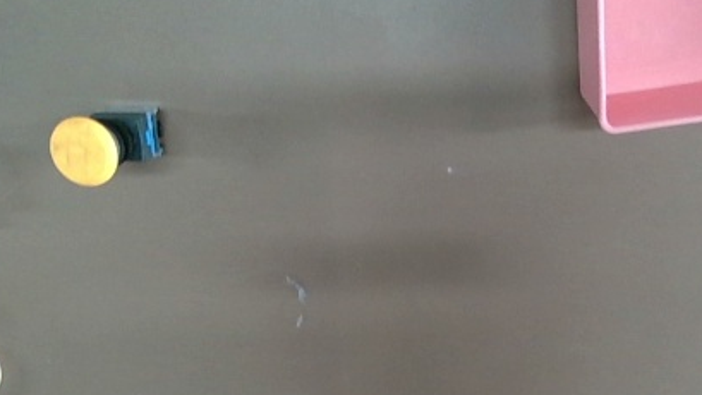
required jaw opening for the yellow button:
0.04 m
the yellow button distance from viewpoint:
0.37 m
